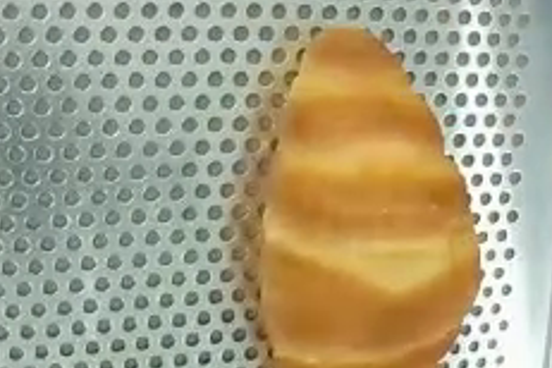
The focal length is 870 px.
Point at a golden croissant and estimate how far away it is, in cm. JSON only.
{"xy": [366, 256], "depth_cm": 23.5}
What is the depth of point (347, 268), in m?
0.23
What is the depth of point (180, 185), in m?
0.27
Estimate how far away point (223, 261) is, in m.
0.27
